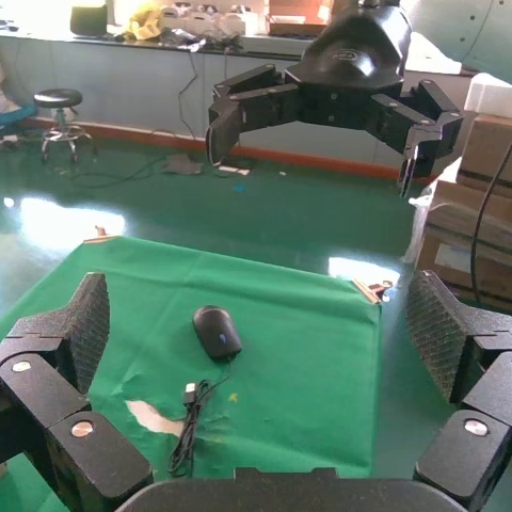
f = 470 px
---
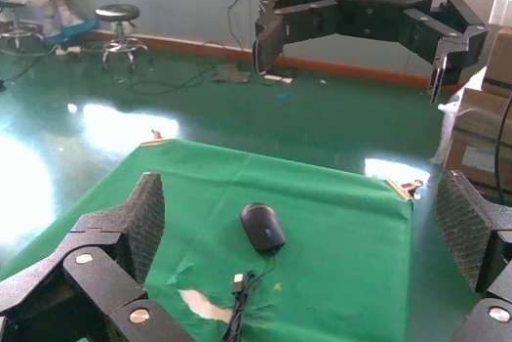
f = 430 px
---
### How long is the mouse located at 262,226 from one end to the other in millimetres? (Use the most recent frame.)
92 mm.

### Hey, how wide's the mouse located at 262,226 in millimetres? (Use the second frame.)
59 mm.

